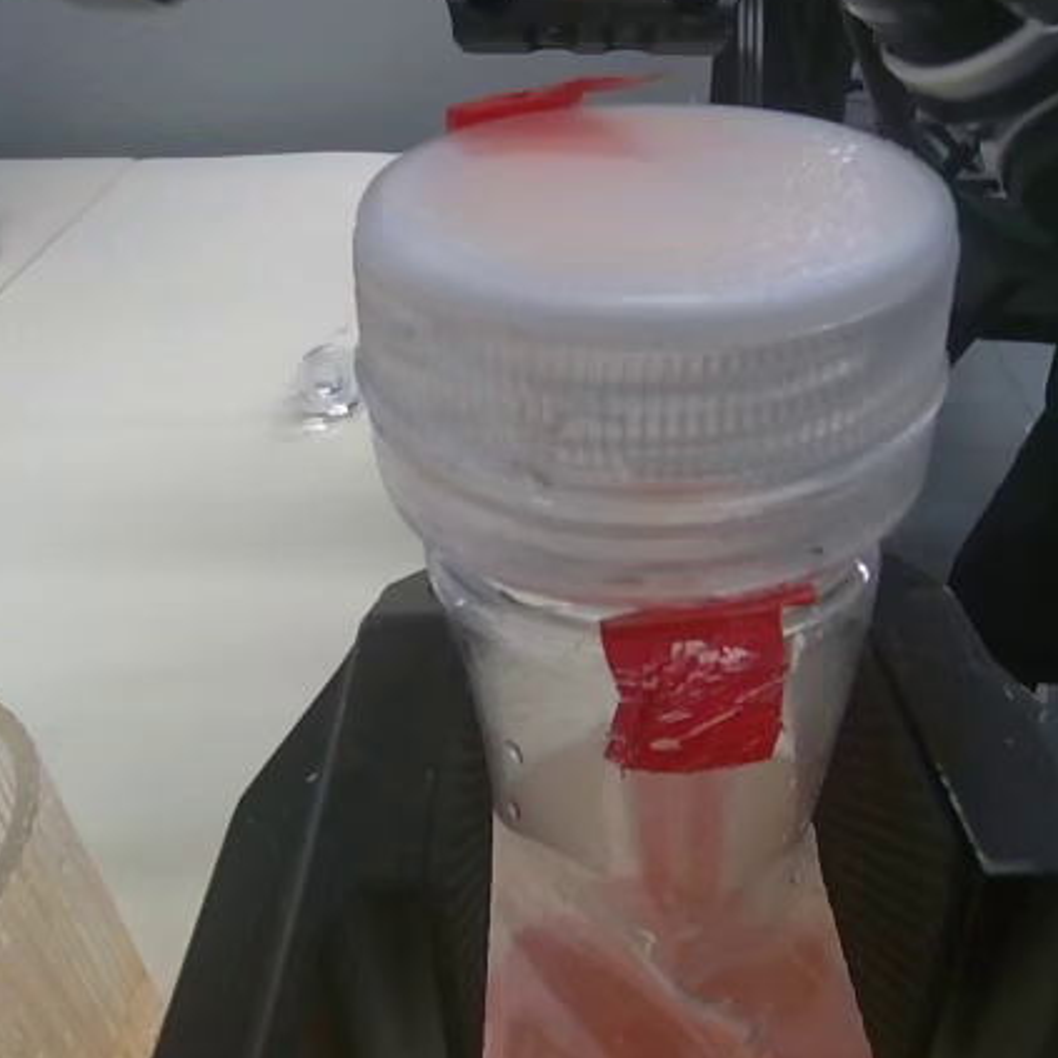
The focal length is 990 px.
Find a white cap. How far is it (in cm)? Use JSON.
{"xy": [584, 393], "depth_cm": 5.4}
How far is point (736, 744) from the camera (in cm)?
6.5
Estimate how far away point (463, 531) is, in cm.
6.1
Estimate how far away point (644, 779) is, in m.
0.068
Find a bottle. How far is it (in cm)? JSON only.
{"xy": [729, 301], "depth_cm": 5.3}
